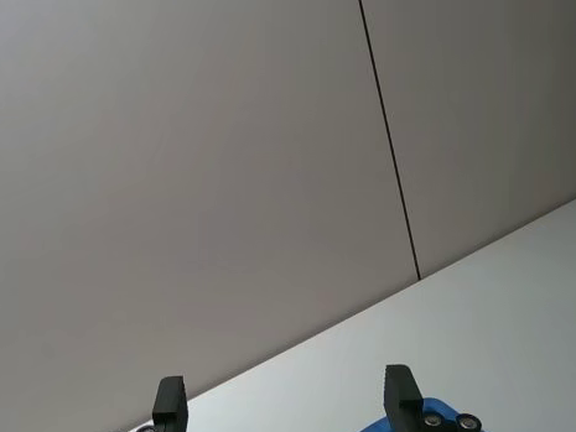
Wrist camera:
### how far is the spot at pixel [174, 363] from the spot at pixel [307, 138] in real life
29.5 centimetres

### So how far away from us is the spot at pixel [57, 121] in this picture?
44.8 centimetres

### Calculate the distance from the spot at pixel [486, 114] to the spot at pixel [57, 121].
54.7 centimetres

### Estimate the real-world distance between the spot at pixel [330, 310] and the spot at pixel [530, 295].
23.8 centimetres

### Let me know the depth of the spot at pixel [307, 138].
56.7 centimetres

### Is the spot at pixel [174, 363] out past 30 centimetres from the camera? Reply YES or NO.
YES

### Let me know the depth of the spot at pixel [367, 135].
60.3 centimetres

